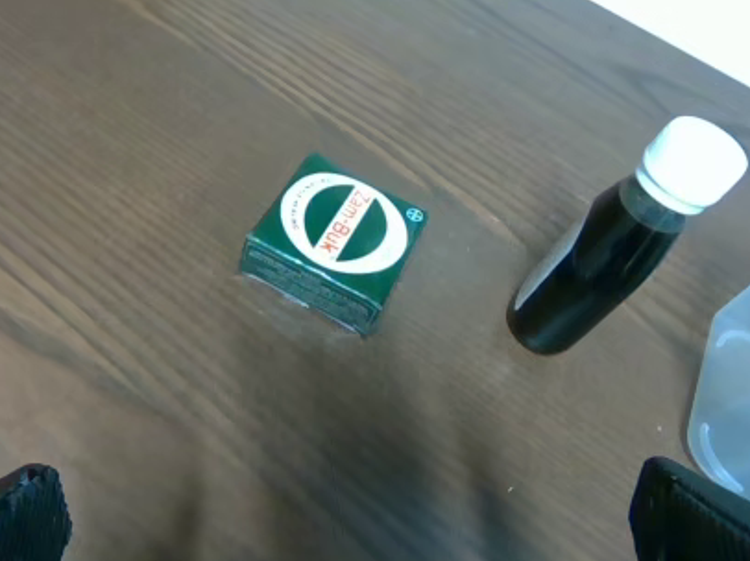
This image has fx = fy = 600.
> Suppose I mirror this picture across its vertical axis. Would the dark bottle at pixel [608, 253] then appear on the right or left?
left
> For someone standing in front of the camera and facing it, is the white cap at pixel [693, 165] to their left or right?
left
> Suppose you trimmed away the right half of the picture. Would most of the dark bottle at pixel [608, 253] remain?
no
> Fill the blank with left or right so the sentence is correct for the camera view: 'The gripper is not to the ___ of the white cap at pixel [693, 165].'
right
